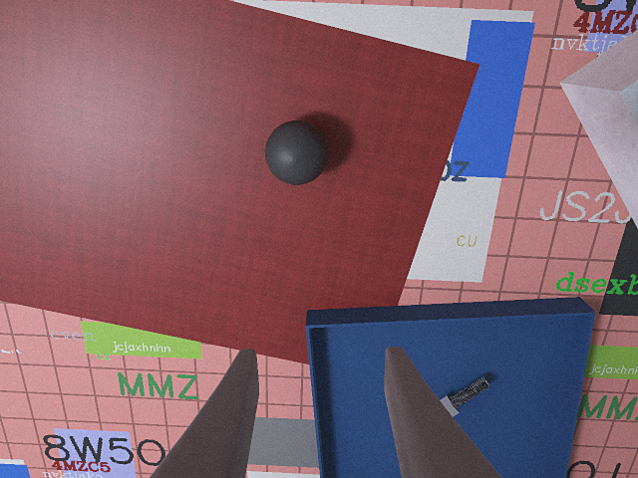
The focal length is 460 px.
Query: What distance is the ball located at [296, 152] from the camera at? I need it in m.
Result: 0.272 meters
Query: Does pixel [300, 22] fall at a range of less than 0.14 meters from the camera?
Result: no
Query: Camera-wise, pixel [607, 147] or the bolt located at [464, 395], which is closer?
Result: pixel [607, 147]
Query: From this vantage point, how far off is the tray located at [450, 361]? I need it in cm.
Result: 36.8 centimeters
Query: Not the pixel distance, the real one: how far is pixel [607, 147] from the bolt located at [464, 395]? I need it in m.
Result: 0.207 meters
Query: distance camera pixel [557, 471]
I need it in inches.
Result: 15.6 inches
